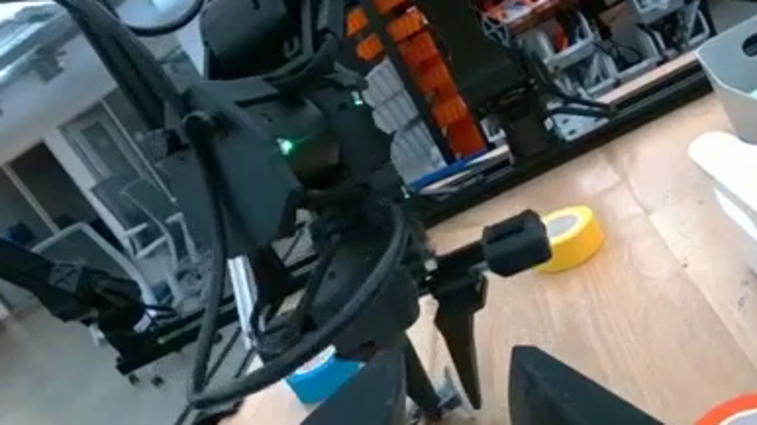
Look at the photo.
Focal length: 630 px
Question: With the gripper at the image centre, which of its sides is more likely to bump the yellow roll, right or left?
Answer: right

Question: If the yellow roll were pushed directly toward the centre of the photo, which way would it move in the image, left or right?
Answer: left

